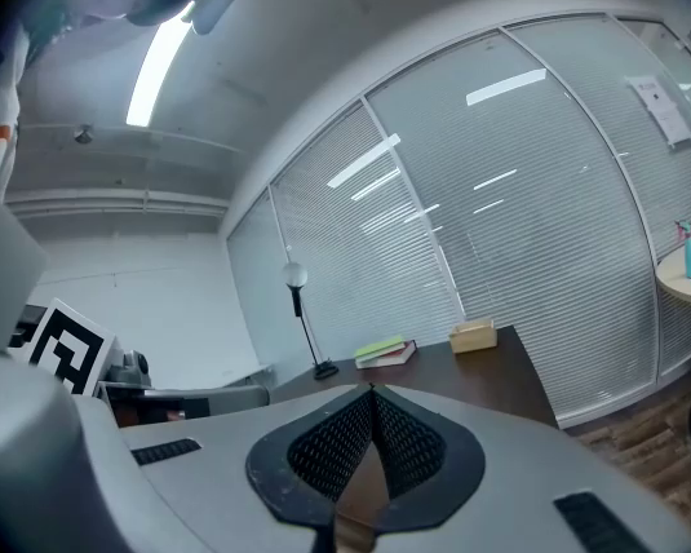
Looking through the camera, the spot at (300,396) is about 78.0 cm away.
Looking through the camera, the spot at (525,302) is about 67.3 cm away.
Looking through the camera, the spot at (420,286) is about 98.8 cm away.
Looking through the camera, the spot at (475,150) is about 75.5 cm away.
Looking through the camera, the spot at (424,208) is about 94.4 cm away.
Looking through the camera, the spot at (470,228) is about 81.3 cm away.
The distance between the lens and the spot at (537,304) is 63.6 cm.
